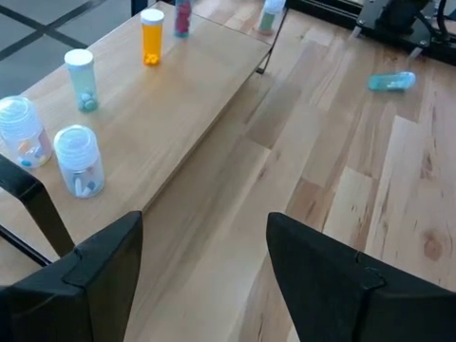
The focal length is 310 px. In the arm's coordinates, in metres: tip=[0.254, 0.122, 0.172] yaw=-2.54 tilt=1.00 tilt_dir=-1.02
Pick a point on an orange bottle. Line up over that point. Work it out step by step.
Orange bottle: pixel (152, 15)
Where the gripper would land: (178, 329)
Offset right in the picture ≈ -0.038 m
Offset up in the picture ≈ 0.301 m
Picture right, in the arm's axes = (cos(yaw), sin(yaw)) = (cos(-2.54), sin(-2.54)) = (-0.824, -0.566)
Picture up, in the arm's axes = (-sin(yaw), cos(yaw)) = (0.566, -0.824)
Move = offset right × picture right + offset up × picture up = -0.038 × (-0.824, -0.566) + 0.301 × (0.566, -0.824) = (0.202, -0.227) m
Target = tip + move = (0.254, 0.122) + (0.202, -0.227) = (0.456, -0.105) m
Distance to move = √(0.202² + (-0.227)²) = 0.304 m
Lined up to begin with (within 0.02 m)? 0.304 ≥ 0.02, so no
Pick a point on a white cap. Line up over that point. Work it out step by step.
White cap: pixel (78, 57)
Where the gripper would land: (178, 329)
Offset right in the picture ≈ -0.102 m
Offset up in the picture ≈ 0.208 m
Picture right, in the arm's axes = (cos(yaw), sin(yaw)) = (cos(-2.54), sin(-2.54)) = (-0.824, -0.566)
Picture up, in the arm's axes = (-sin(yaw), cos(yaw)) = (0.566, -0.824)
Move = offset right × picture right + offset up × picture up = -0.102 × (-0.824, -0.566) + 0.208 × (0.566, -0.824) = (0.202, -0.114) m
Target = tip + move = (0.254, 0.122) + (0.202, -0.114) = (0.456, 0.008) m
Distance to move = √(0.202² + (-0.114)²) = 0.232 m
Lined up to begin with (within 0.02 m)? 0.232 ≥ 0.02, so no
